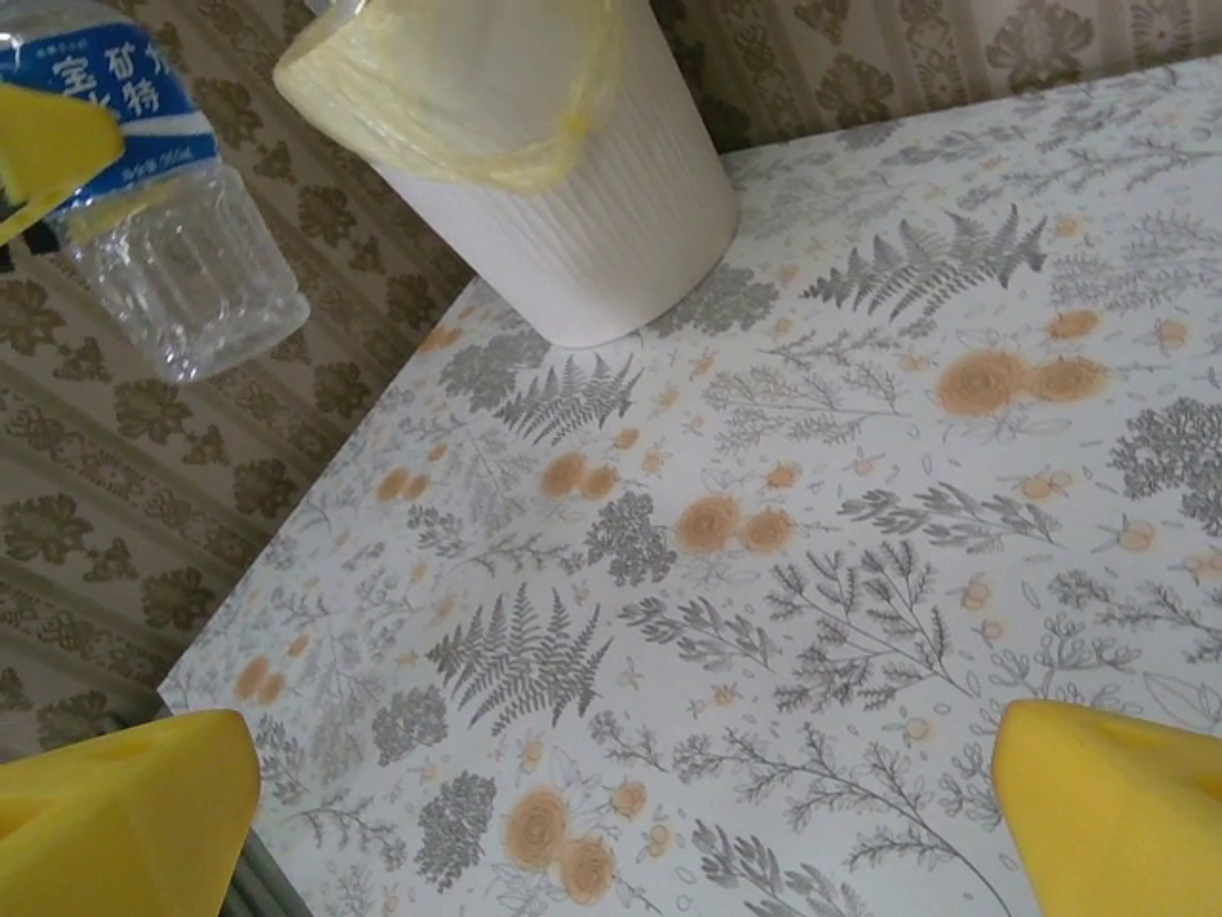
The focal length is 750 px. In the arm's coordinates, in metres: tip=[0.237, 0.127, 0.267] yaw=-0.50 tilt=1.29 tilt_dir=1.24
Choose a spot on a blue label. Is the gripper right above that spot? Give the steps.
Blue label: at (107, 65)
Where the gripper would land: below the image
Offset right in the image ≈ -0.131 m
Offset up in the image ≈ 0.223 m
Image right, in the arm's axes = (cos(yaw), sin(yaw)) = (cos(-0.50), sin(-0.50)) = (0.878, -0.479)
Image up, in the arm's axes = (-sin(yaw), cos(yaw)) = (0.479, 0.878)
Move = offset right × image right + offset up × image up = -0.131 × (0.878, -0.479) + 0.223 × (0.479, 0.878) = (-0.008, 0.259) m
Goal = tip + move = (0.237, 0.127) + (-0.008, 0.259) = (0.229, 0.386) m
Distance to move = √((-0.008)² + 0.259²) = 0.259 m
Lined up (within 0.02 m)? 0.259 ≥ 0.02, so no
